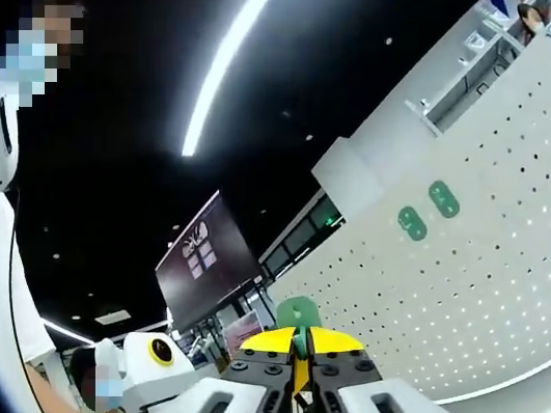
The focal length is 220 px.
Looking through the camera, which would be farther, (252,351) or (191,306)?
(191,306)

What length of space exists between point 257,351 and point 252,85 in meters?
2.158

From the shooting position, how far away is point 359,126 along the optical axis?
9.311ft

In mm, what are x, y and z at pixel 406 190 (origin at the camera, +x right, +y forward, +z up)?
(157, 232, 22)

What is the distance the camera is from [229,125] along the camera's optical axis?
2124mm

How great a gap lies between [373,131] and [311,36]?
5.164ft

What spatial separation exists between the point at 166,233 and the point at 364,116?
10.797ft

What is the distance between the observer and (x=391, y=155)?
2494mm

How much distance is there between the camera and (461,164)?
175mm

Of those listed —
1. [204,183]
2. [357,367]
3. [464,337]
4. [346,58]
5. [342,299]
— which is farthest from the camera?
[204,183]

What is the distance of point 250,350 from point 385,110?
10.168 ft

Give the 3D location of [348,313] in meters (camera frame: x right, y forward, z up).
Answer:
(0.119, 0.320, -0.178)

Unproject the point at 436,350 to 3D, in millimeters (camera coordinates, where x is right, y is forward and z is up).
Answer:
(226, 199, -202)

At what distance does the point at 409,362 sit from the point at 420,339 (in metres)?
0.056

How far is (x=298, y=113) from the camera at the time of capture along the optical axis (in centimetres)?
237.6

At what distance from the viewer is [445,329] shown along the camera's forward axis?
0.192 metres

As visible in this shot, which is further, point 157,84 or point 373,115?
point 373,115

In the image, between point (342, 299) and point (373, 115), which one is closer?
point (342, 299)

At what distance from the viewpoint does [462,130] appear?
6.55 inches

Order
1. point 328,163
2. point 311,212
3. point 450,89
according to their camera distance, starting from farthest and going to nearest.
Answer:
point 311,212 > point 328,163 > point 450,89

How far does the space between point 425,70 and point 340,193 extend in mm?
2131

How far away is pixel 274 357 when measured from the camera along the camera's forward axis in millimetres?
69

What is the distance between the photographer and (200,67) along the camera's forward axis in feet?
4.827
